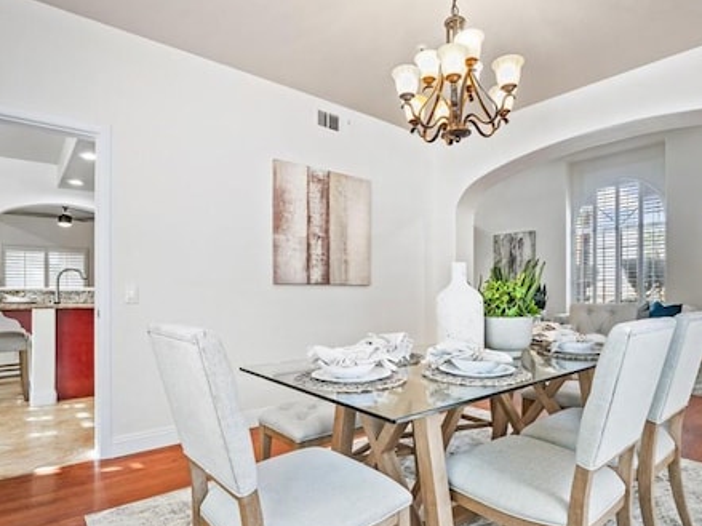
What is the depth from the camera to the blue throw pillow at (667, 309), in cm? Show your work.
Edges: (648, 309), (682, 309)
Actual size across the line of sight ≈ 39.5 cm
Apparent size = 682 - 648 = 34 px
Focal length ≈ 450 px
Distance from the camera = focal length × actual size / apparent size = 450 × 39.5 / 34 = 522.8 cm
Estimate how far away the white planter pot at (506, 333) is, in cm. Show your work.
Edges: (484, 335), (532, 335)
Actual size across the line of sight ≈ 21.3 cm
Apparent size = 532 - 484 = 48 px
Distance from the camera = focal length × actual size / apparent size = 450 × 21.3 / 48 = 199.7 cm
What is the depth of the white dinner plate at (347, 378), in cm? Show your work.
Edges: (311, 377), (392, 373)
Actual size across the line of sight ≈ 27.4 cm
Apparent size = √((392 - 311)² + (377 - 373)²) = 81 px
Distance from the camera = focal length × actual size / apparent size = 450 × 27.4 / 81 = 152.2 cm
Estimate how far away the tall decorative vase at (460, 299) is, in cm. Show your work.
Edges: (460, 261), (460, 343)
Actual size across the line of sight ≈ 34.2 cm
Apparent size = 343 - 261 = 82 px
Distance from the camera = focal length × actual size / apparent size = 450 × 34.2 / 82 = 187.7 cm
